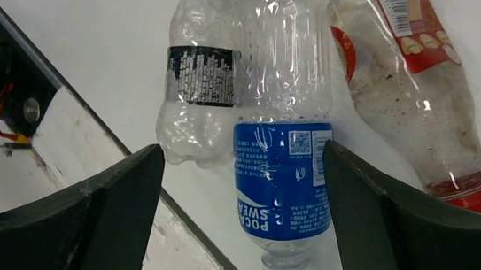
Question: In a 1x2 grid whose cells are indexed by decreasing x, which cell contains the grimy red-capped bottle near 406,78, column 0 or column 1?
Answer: Column 0.

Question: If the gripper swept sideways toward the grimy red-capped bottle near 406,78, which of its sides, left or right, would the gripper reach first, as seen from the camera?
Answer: Left.

